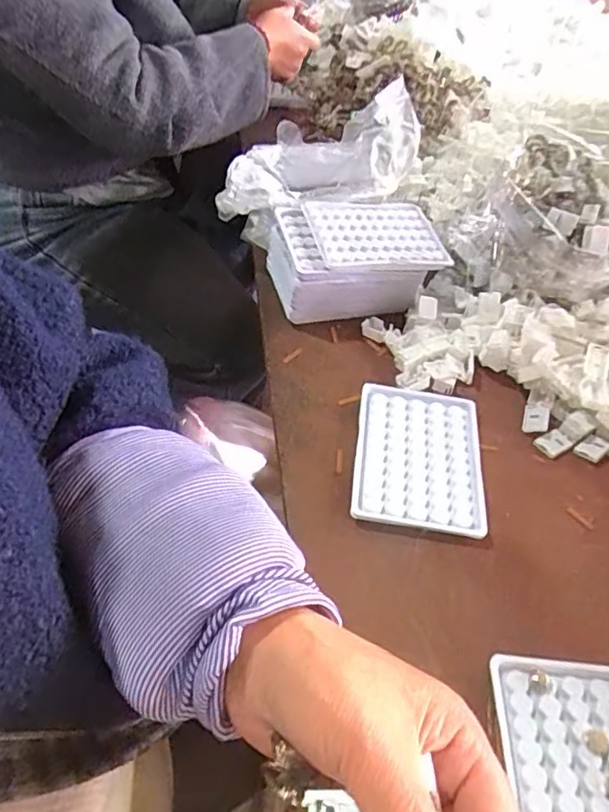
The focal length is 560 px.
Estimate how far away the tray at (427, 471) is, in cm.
42.9
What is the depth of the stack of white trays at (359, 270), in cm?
54.9
